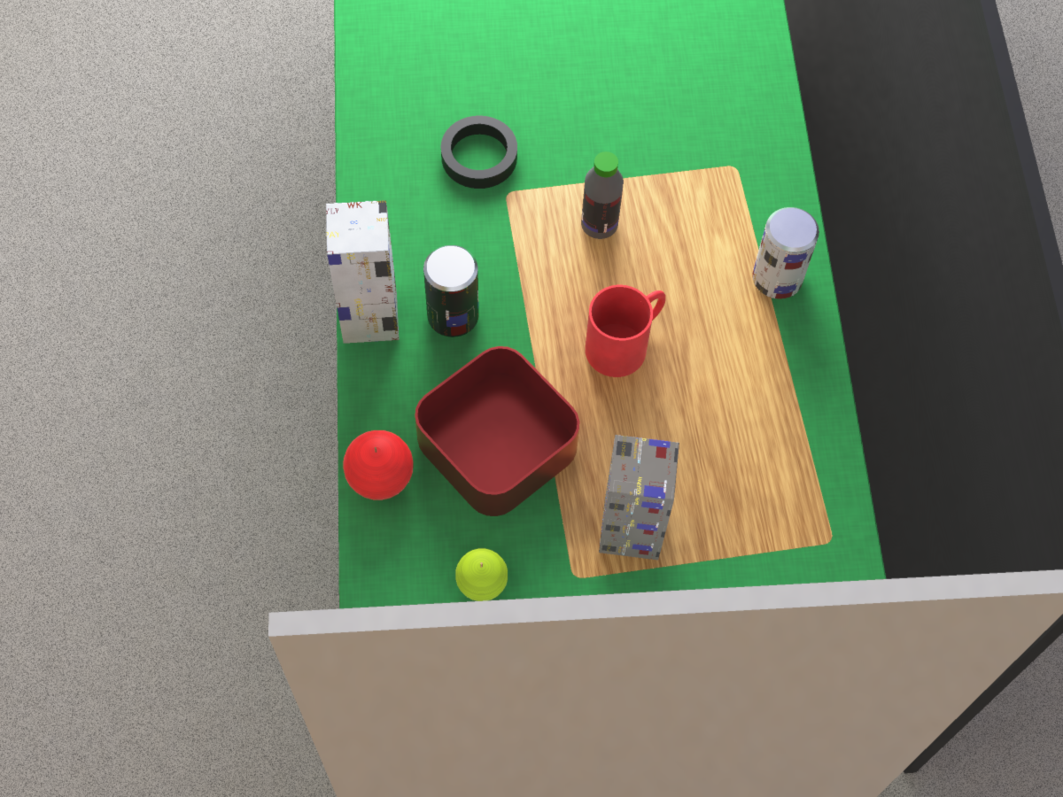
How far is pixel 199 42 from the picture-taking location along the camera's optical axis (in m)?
3.23

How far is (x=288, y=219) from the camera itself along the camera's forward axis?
303.4 cm

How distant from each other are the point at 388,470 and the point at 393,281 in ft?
0.81

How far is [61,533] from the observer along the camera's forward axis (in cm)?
272.9

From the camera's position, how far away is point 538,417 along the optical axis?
6.278ft

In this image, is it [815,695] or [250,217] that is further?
[250,217]

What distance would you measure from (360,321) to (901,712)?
2.606ft

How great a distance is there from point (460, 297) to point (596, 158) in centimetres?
24.9

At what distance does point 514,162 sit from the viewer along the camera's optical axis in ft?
6.78

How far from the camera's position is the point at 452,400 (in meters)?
1.92

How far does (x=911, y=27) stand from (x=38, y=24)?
1.86 meters

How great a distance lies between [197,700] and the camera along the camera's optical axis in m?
2.60

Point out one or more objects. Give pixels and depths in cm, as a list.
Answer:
- bottle (602, 197): 194.9 cm
- can (785, 252): 189.9 cm

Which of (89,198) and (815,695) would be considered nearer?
(815,695)

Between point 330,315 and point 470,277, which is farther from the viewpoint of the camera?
point 330,315

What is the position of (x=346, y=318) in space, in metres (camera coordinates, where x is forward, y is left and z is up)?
(1.902, 0.228, 0.099)

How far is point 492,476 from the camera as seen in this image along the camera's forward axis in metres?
1.88

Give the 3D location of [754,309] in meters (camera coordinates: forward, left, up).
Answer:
(1.993, -0.288, 0.115)
